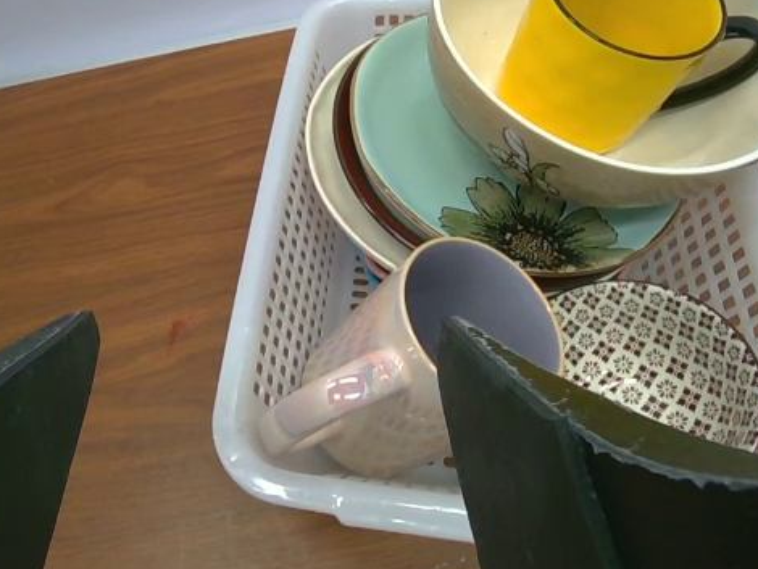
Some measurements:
Q: How should I move, left or right, to get my gripper in line with the yellow mug @ [623, 18]?
Options: left | right
A: right
Q: How far in front of the end effector tip, along its axis, is the pale green flowered plate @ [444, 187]?
Options: 17.0 centimetres | 33.7 centimetres | 66.7 centimetres
A: 17.0 centimetres
Q: Exercise: find the lateral displacement from the fingertips to the pale green flowered plate.
Options: left 9.0 centimetres | right 9.0 centimetres
A: right 9.0 centimetres
Q: State the distance between the gripper fingertips and the white perforated plastic bin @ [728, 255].
Options: 14.1 centimetres | 28.8 centimetres | 6.9 centimetres
A: 28.8 centimetres
